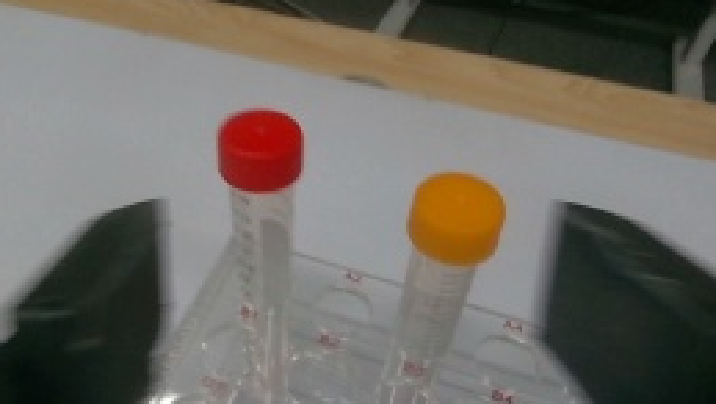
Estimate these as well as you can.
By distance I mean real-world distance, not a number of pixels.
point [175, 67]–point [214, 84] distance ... 32 millimetres
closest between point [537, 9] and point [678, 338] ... point [678, 338]
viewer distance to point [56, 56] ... 376 millimetres
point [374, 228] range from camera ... 295 millimetres
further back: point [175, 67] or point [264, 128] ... point [175, 67]
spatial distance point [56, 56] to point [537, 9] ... 1653 millimetres
